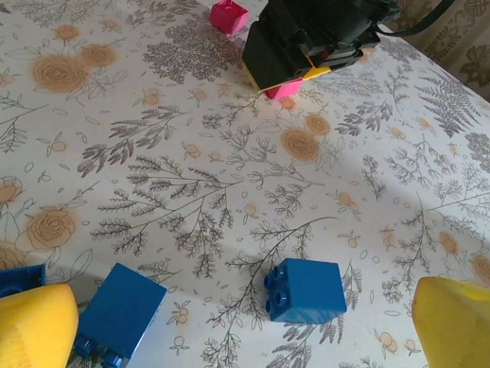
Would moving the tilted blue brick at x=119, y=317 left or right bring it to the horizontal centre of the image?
right
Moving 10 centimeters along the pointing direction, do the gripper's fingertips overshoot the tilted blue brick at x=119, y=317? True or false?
true
